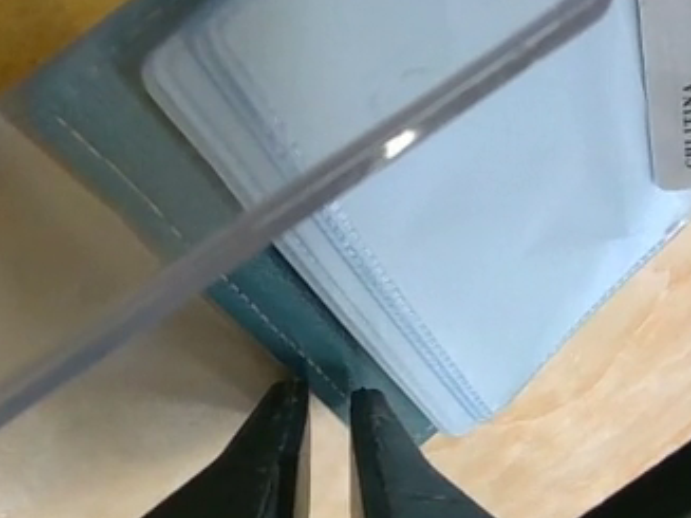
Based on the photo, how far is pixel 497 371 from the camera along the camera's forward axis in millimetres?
157

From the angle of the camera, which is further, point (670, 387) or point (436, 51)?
point (670, 387)

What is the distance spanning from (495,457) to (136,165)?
0.115m

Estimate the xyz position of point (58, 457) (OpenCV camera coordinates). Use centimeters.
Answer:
(-4.3, 3.0, 13.4)

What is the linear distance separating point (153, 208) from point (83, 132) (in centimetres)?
1.4

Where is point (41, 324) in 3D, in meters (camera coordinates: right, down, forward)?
(-0.040, 0.009, 0.119)

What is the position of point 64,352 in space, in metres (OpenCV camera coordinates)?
(-0.038, 0.013, 0.123)

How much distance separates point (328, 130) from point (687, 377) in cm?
13.5

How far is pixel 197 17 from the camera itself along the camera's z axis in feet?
0.339

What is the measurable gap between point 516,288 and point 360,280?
0.031 meters

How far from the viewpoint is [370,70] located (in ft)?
0.377

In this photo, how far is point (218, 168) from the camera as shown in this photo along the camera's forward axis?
4.48 inches

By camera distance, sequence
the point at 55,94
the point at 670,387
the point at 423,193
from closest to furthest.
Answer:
the point at 55,94 < the point at 423,193 < the point at 670,387

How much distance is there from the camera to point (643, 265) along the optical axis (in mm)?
179

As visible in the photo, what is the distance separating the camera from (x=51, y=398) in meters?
0.127

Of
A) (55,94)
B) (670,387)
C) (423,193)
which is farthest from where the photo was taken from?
(670,387)

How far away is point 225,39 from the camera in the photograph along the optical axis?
4.16 inches

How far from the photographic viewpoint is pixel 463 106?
0.404ft

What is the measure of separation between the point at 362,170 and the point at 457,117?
15 mm

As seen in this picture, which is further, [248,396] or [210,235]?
[248,396]

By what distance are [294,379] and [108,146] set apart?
52 millimetres

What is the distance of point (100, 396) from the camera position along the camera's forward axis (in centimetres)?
13.1

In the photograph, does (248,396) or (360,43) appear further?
(248,396)
